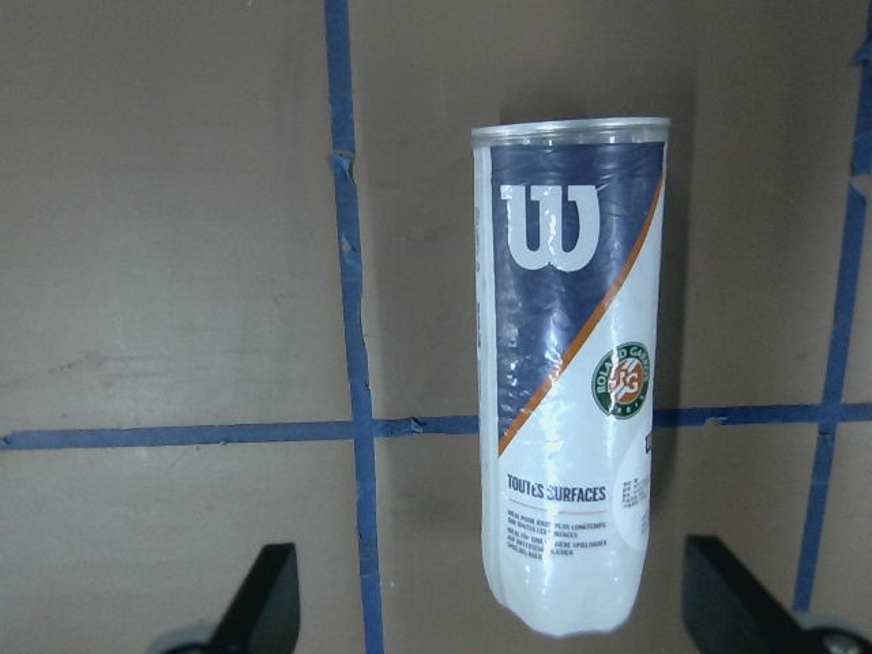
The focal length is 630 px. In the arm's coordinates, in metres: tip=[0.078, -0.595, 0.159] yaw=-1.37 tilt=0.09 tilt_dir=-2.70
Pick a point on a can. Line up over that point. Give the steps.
Can: at (567, 190)
Going straight down, the gripper lands at: (456, 383)
Gap right in the picture ≈ 0.037 m
Gap up in the picture ≈ 0.091 m
Picture right, in the arm's axes = (cos(yaw), sin(yaw)) = (cos(-1.37), sin(-1.37)) = (0.199, -0.980)
Picture up, in the arm's axes = (-sin(yaw), cos(yaw)) = (0.980, 0.199)
Move = gap right × picture right + gap up × picture up = 0.037 × (0.199, -0.980) + 0.091 × (0.980, 0.199) = (0.097, -0.018) m
Target = tip + move = (0.078, -0.595) + (0.097, -0.018) = (0.175, -0.613) m
Length of the move = √(0.097² + (-0.018)²) = 0.099 m
Lined up before the move (within 0.02 m)? 0.099 ≥ 0.02, so no
